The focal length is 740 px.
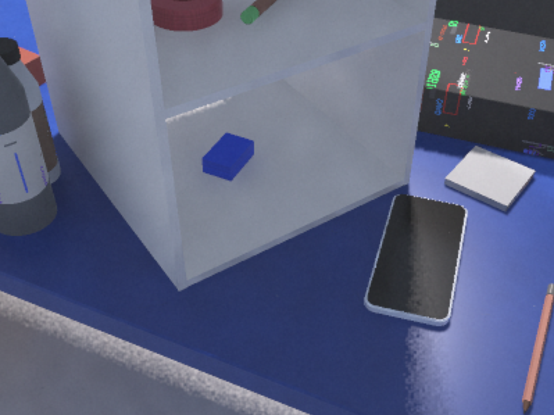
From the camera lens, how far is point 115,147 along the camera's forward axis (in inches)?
25.86

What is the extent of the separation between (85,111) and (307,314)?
0.279 meters

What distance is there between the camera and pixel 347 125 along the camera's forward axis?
2.673ft

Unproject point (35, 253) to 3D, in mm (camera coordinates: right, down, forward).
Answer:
(-220, 42, 697)

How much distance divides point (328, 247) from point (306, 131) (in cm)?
17.6

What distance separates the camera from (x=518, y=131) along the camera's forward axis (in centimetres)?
79.0

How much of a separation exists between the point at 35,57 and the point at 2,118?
10.81 inches

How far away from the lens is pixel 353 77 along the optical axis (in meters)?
0.769

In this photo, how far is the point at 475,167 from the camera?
775 mm

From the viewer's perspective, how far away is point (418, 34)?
0.653 metres

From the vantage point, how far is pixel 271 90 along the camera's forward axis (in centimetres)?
88.3

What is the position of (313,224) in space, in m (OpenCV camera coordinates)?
(0.035, 0.016, 0.716)

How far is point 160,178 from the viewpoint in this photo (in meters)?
0.580
